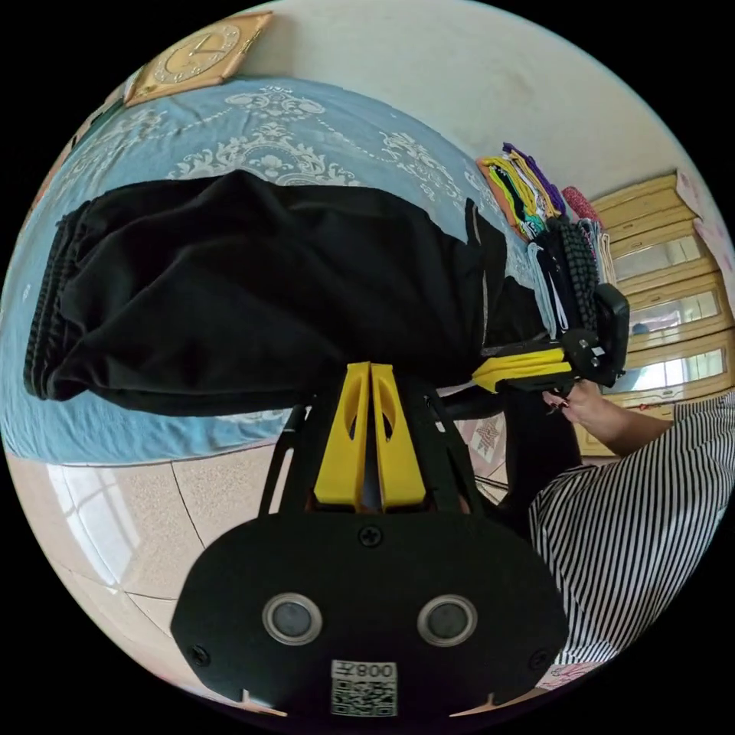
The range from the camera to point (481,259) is 51.9 centimetres.
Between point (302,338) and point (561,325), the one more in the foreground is point (302,338).
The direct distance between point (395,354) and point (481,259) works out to 44.9 centimetres.
